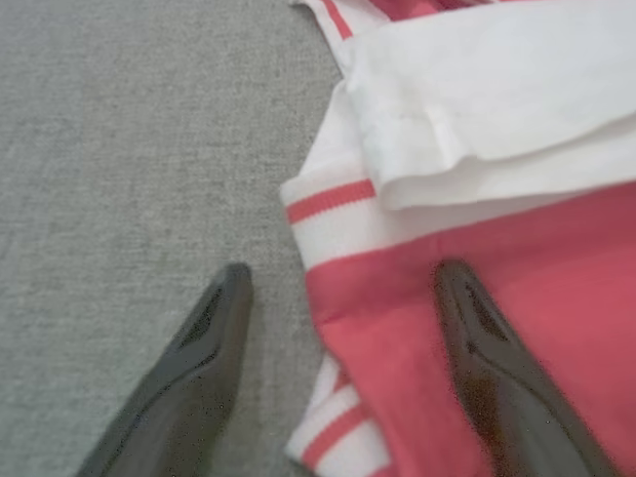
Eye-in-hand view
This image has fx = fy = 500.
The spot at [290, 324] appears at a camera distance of 9.3 centimeters.
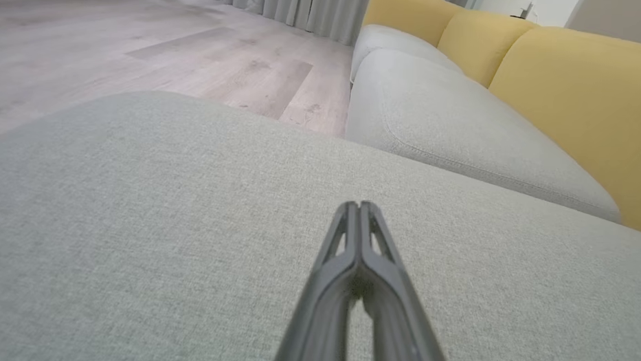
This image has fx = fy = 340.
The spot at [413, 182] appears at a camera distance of 35.5 centimeters.
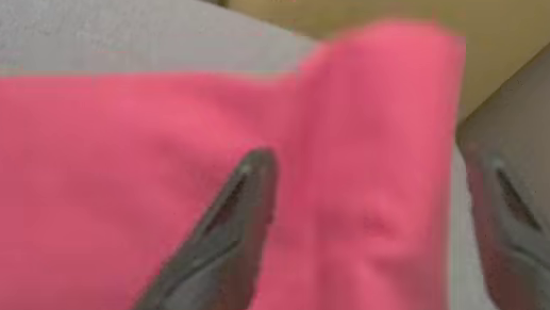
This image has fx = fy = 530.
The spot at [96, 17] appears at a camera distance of 31.2 centimeters.
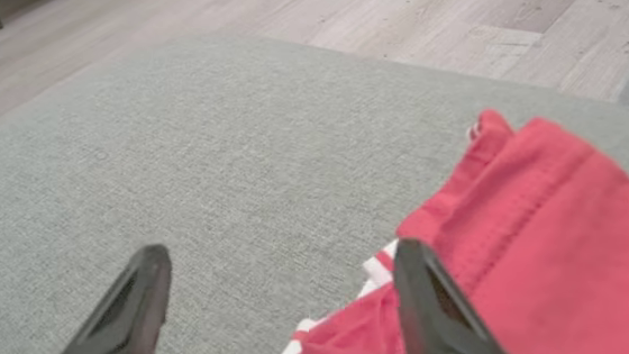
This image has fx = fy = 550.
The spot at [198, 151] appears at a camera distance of 28.2 centimeters.
